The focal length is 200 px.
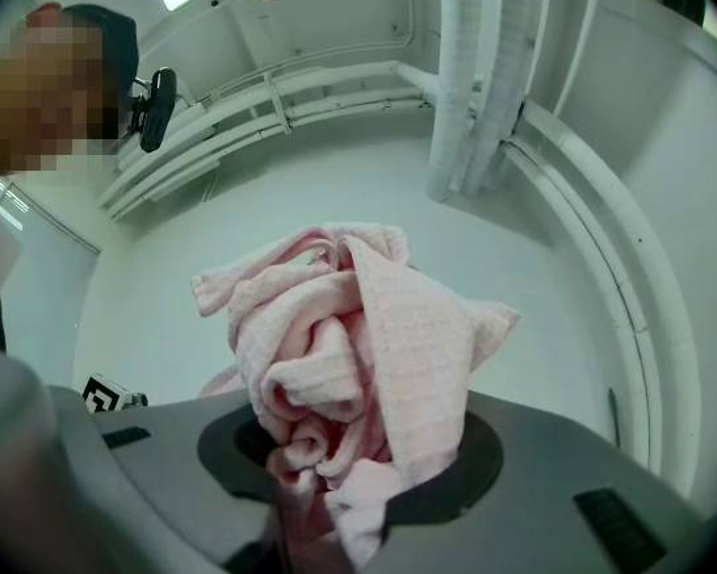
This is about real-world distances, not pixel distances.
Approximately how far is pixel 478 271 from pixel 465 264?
6.8 cm

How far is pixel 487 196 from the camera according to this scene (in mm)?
990

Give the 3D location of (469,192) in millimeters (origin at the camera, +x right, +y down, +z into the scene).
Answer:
(626, -520, 962)

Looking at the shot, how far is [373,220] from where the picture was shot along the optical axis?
962mm

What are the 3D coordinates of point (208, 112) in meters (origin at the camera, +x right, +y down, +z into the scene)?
(-1.028, -1.192, 0.857)

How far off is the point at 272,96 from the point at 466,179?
1.33 m

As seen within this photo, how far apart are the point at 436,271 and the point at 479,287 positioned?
0.683 feet

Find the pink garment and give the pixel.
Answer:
[348,361]

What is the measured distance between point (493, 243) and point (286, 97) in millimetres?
1619

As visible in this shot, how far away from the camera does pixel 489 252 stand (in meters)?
0.86

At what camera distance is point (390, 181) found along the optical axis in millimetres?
1059

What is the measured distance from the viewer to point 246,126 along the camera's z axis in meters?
1.03

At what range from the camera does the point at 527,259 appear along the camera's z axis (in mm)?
829

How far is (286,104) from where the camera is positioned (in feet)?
3.29

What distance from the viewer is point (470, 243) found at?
0.89 m
